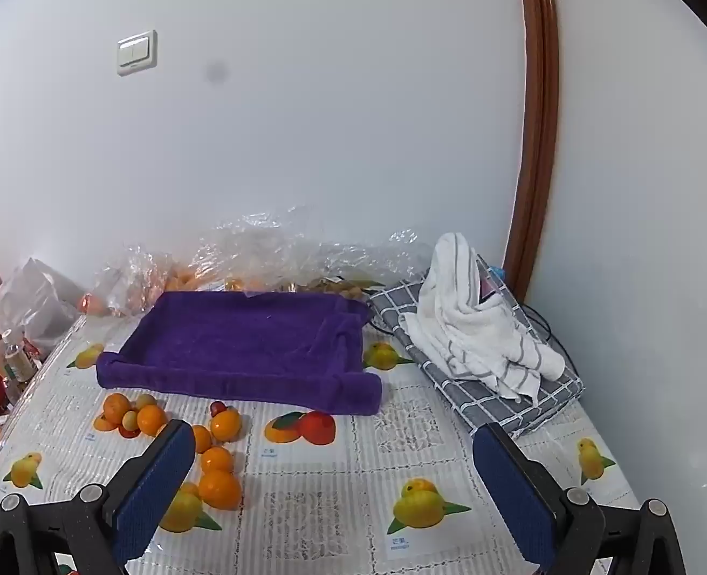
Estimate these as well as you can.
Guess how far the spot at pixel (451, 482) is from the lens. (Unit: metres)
roughly 0.300 metres

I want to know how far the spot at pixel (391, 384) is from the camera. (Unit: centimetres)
roughly 43.4 centimetres

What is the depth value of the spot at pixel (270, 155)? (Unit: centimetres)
roughly 57.8 centimetres

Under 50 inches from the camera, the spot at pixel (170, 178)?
yes

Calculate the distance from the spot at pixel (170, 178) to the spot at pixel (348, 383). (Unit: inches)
roughly 20.6 inches

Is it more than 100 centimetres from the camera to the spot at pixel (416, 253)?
no

